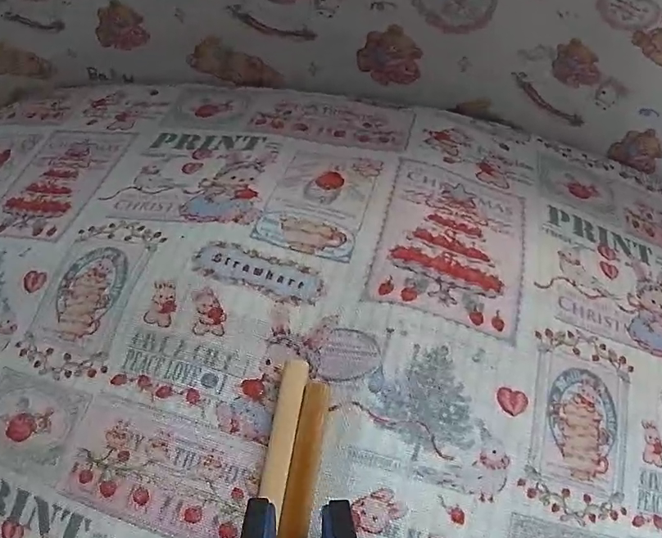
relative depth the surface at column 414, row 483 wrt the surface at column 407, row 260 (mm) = -43
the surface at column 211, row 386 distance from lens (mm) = 144
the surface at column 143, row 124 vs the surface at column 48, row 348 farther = surface at column 143, row 124
